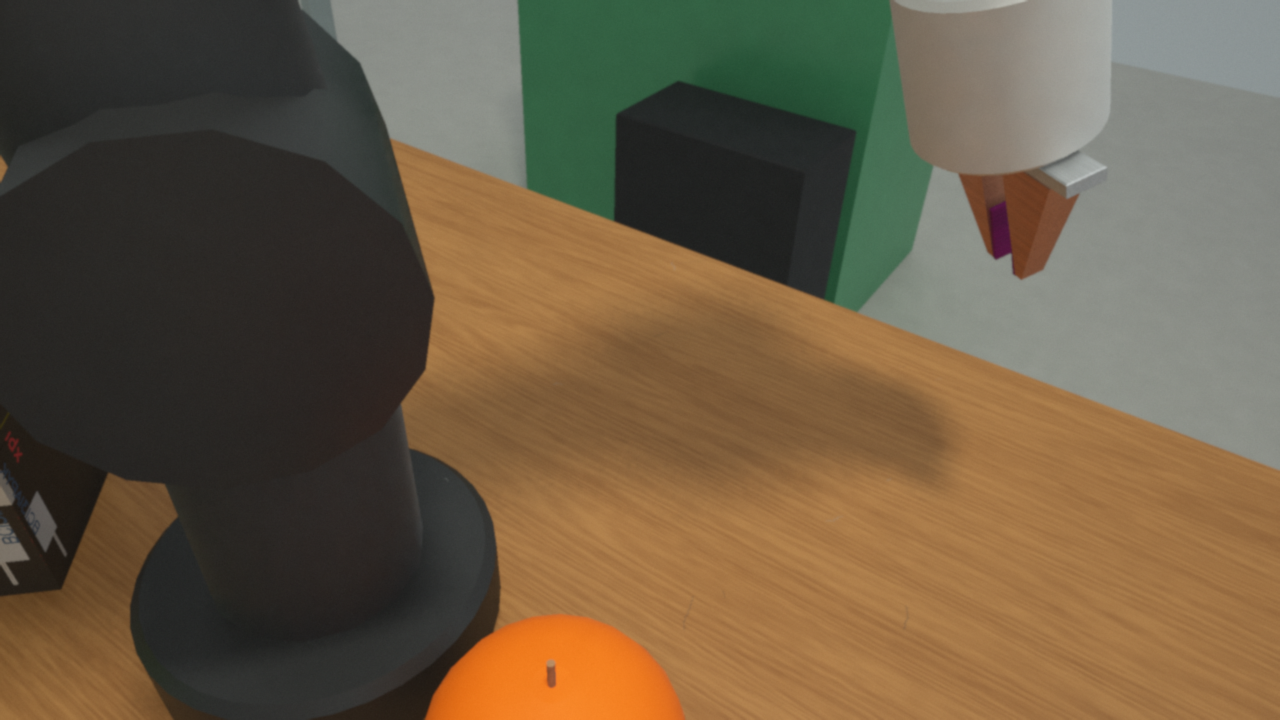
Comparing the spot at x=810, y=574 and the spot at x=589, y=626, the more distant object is the spot at x=810, y=574.
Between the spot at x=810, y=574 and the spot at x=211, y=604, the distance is 23.5 centimetres.
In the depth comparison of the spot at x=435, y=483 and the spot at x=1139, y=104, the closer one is the spot at x=435, y=483.
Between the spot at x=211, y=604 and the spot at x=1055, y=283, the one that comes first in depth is the spot at x=211, y=604.
